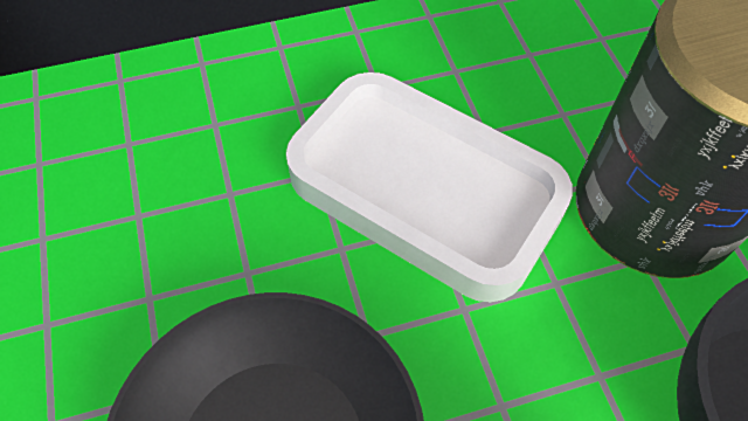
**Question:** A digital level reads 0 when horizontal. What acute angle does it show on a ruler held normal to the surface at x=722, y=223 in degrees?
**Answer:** 0

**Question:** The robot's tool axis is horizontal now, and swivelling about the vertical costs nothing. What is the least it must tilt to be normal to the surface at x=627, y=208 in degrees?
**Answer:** 0

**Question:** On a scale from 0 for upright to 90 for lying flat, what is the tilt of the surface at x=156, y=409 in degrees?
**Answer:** 47

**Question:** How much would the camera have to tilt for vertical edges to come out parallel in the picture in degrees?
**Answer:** 59

